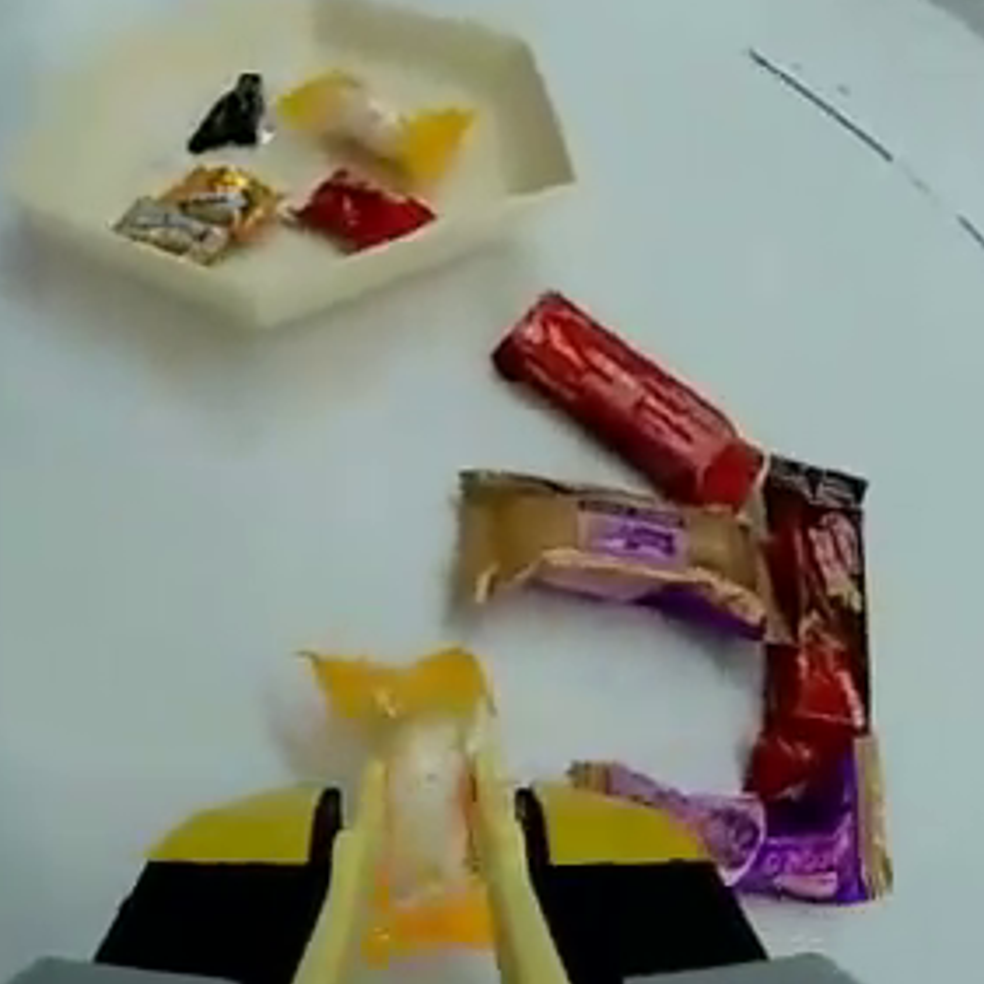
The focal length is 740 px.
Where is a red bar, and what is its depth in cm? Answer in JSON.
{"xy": [625, 397], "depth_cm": 20.7}
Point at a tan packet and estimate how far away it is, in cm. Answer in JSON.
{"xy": [604, 544], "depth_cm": 17.3}
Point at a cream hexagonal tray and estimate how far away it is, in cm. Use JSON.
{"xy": [75, 152], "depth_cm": 24.4}
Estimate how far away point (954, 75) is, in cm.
50.0
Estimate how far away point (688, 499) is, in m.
0.198
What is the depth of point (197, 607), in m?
0.174
